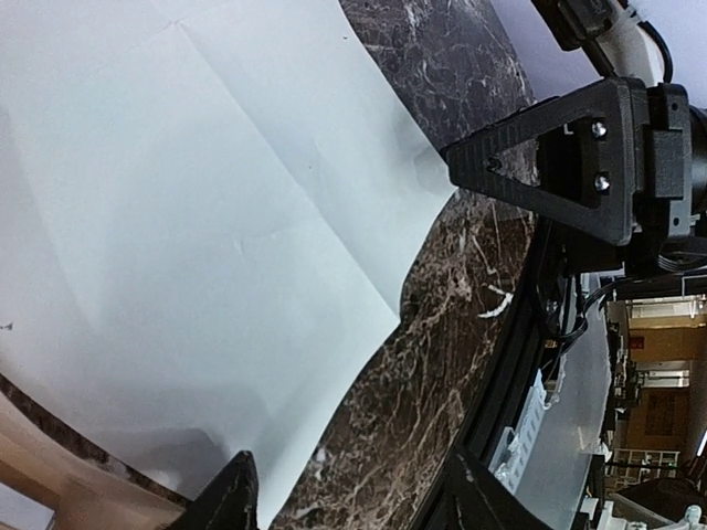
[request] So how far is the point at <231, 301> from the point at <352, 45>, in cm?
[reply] 12.7 cm
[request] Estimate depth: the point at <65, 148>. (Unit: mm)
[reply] 75 mm
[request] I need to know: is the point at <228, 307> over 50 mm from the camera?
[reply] Yep
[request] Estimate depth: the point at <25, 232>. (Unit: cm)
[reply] 6.8 cm
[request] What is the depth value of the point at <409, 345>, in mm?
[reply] 163 mm
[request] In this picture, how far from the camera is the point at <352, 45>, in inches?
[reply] 6.1 in
